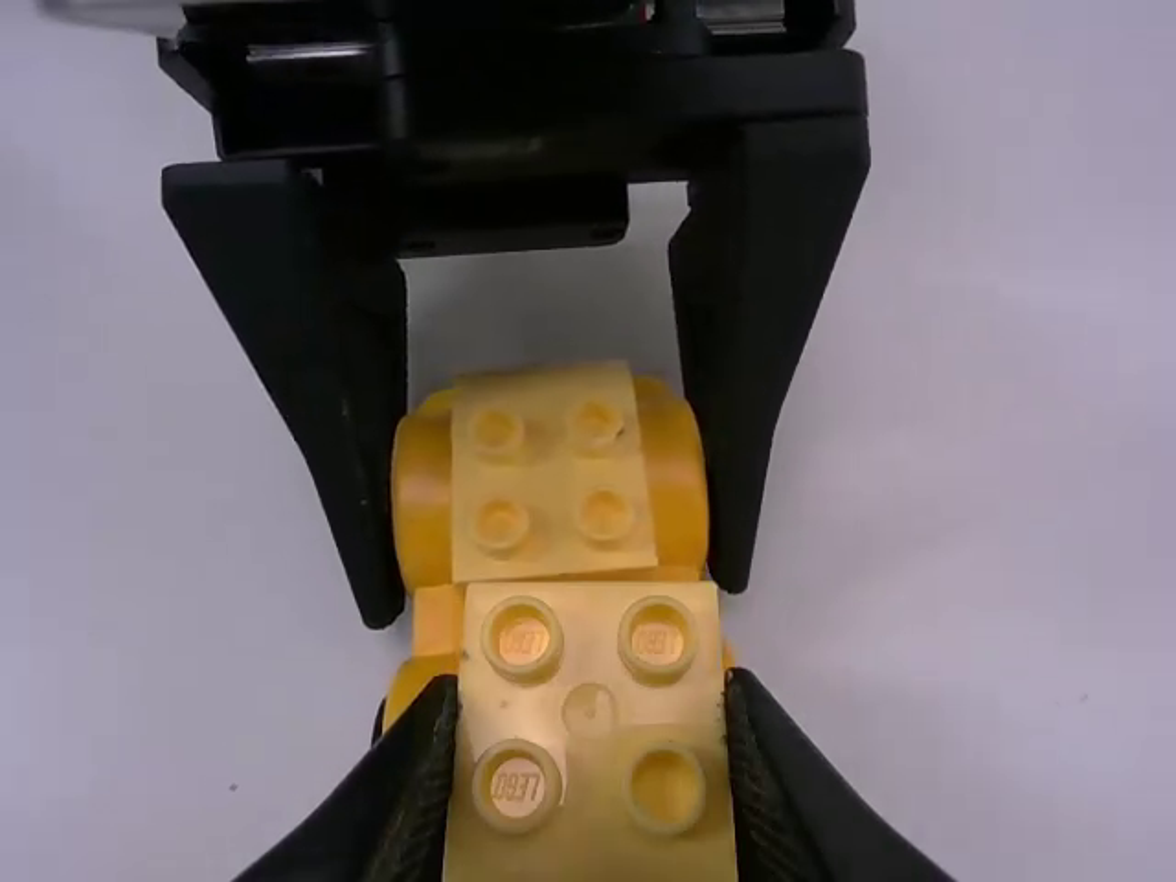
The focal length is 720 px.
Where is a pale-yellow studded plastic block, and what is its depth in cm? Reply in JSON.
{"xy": [590, 767], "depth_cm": 8.4}
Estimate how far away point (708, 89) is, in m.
0.099
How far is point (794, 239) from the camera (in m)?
0.106
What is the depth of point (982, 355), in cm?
18.0
